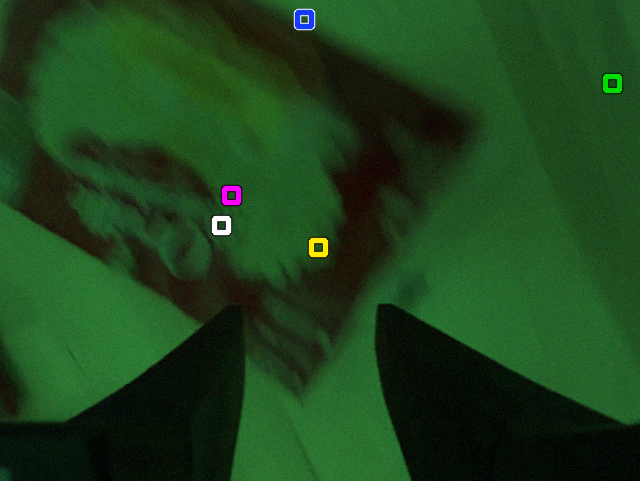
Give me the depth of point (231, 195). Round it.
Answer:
15 cm
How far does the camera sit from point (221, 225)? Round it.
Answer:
15 cm
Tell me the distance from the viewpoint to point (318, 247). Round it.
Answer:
15 cm
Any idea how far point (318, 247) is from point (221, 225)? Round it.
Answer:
3 cm
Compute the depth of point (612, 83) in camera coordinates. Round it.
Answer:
13 cm
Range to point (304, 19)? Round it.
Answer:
14 cm
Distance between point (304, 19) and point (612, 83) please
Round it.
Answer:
8 cm
